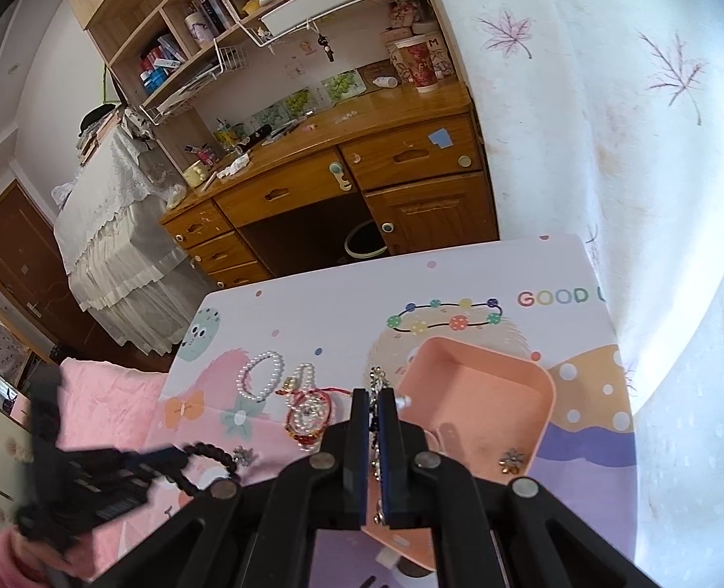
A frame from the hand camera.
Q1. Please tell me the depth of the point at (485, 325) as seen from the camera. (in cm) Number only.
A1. 31.5

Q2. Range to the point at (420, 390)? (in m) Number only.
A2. 0.277

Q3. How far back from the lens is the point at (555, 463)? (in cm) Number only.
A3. 19.8

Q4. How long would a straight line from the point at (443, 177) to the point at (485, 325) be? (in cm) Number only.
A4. 55.7

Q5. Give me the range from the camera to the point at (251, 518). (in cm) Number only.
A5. 5.9

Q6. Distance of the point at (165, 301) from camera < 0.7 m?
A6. No

